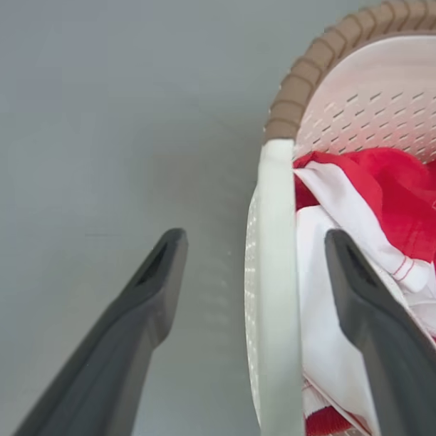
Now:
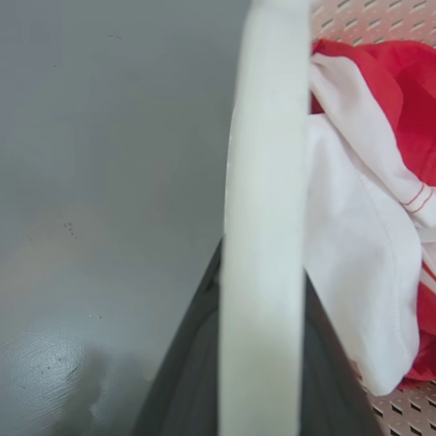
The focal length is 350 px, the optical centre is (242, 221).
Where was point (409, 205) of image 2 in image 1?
[396, 274]
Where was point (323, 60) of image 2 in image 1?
[316, 166]
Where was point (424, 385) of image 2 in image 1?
out of view
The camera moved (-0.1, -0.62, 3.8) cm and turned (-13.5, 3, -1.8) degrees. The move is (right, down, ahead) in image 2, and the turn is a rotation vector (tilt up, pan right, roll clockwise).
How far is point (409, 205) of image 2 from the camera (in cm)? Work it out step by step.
Match in image 1: (396, 274)
Lens distortion: small
With the camera's turn undone = (396, 274) rotated by (13.5, -3, 1.8) degrees = (373, 195)
Disparity in x = 373 − 409 = -36 px
Pixels from centre = 373 − 242 = 131 px
Depth = (focal length × move right − pixels from centre × move ahead) ÷ disparity = (350 × (-0.1) − 131 × 3.8) ÷ (-36) = (-35 − 497.8) ÷ (-36) = -532.8 ÷ (-36) = 14.8 cm
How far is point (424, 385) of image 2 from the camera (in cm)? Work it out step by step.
Match in image 1: out of view, so can't triangulate
Depth ≈ 18.4 cm
